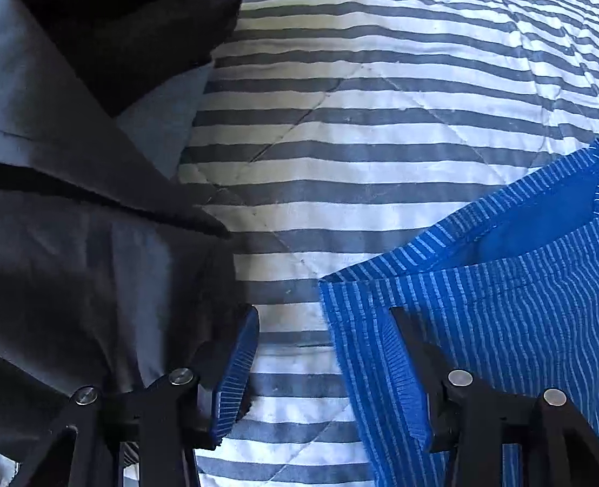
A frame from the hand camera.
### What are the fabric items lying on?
Quilted bedding

### Is the point at 472,206 in front of the grey-and-white striped quilt seen at 373,35, as seen from the camera?
Yes.

### What's the as-the-crow-flies distance from the point at 510,51 to the grey-and-white striped quilt seen at 373,35? Reply in plain English.
I'd say 0.100 meters.

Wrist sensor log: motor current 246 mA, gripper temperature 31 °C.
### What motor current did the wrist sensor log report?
246 mA

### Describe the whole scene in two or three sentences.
A two-fingered gripper with dark arms and blue pads reaches in from the bottom of the view. To the right lies a blue cloth item with thin pale lines, and to the left is a heap of dark fabric. Both rest on quilted bedding with grey and white bands.

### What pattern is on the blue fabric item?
Stripes

